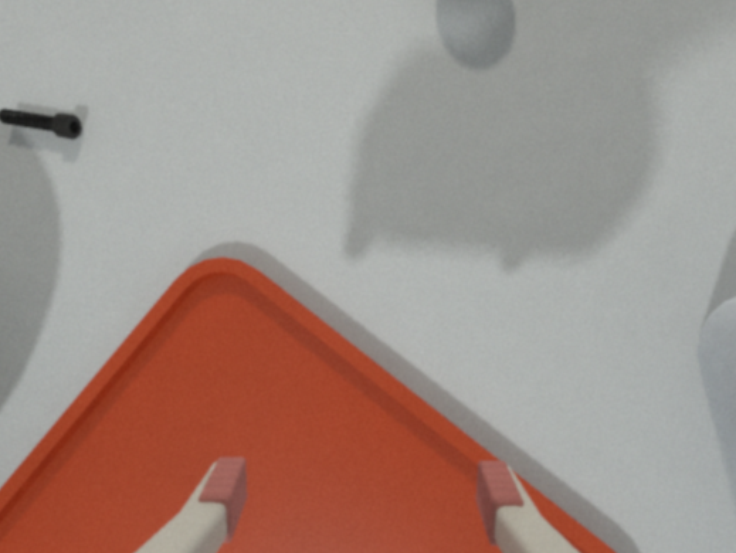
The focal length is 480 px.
how far away is the surface at (647, 539) from the camera in this shot
Give it in cm. Round it.
Answer: 19 cm.
From the camera, how far is the surface at (450, 319) (cm)? Round it.
Answer: 22 cm.
Estimate the camera's range to the surface at (43, 297). Give it in cm. Round it.
Answer: 23 cm.
The bolt seen at (43, 122) is how far from the camera (cm)? Round it.
Answer: 24 cm.
Would the surface at (247, 75) be farther from the viewpoint than the surface at (494, 443)? (yes/no)
Answer: Yes.
what is distance of the surface at (129, 375) to the camera
Give it in cm. Round it.
Answer: 22 cm.
How far away from the viewer does the surface at (550, 133) sit (cm)? Round it.
Answer: 23 cm.
